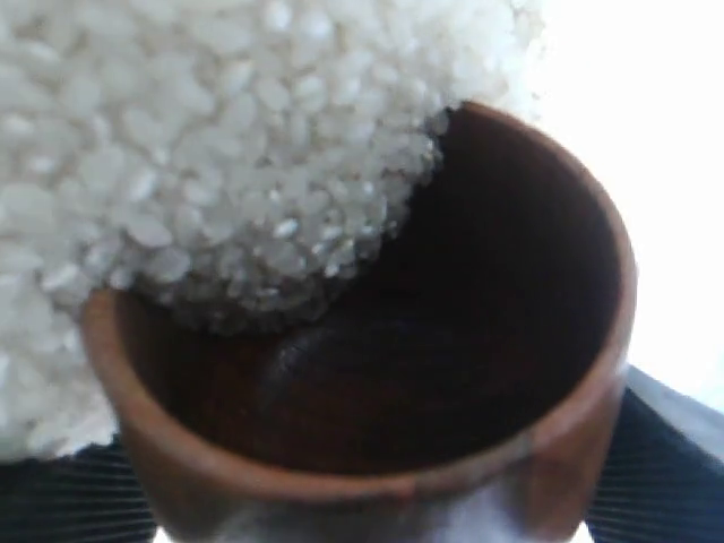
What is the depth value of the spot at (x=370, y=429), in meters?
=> 0.116
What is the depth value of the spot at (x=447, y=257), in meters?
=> 0.116
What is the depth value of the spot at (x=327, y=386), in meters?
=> 0.120
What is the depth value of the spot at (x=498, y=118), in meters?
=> 0.093
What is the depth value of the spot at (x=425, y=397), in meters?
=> 0.119
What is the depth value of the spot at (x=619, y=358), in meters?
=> 0.068
